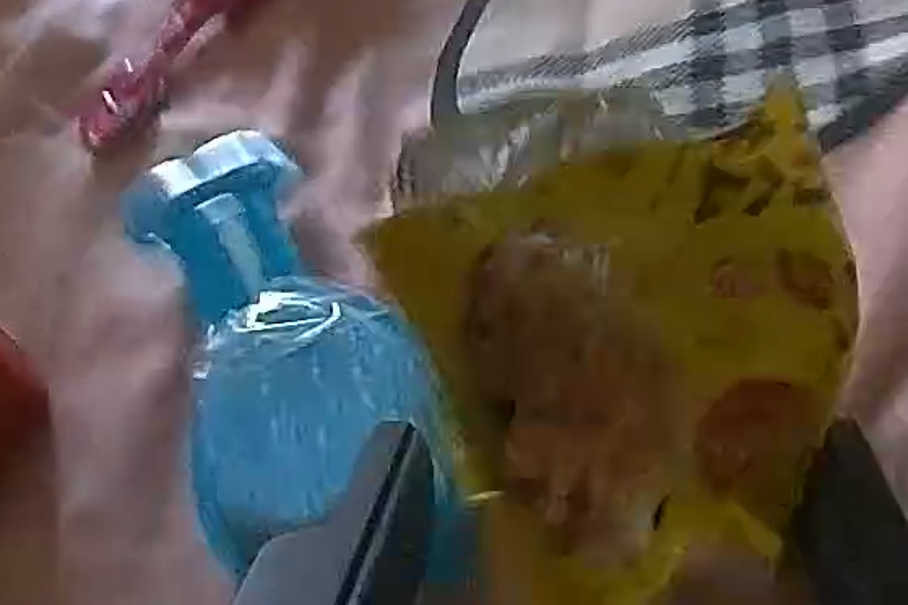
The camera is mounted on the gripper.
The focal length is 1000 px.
Does the yellow snack wrapper fit in 1 inch of space side to side? Answer in JSON.
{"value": false}

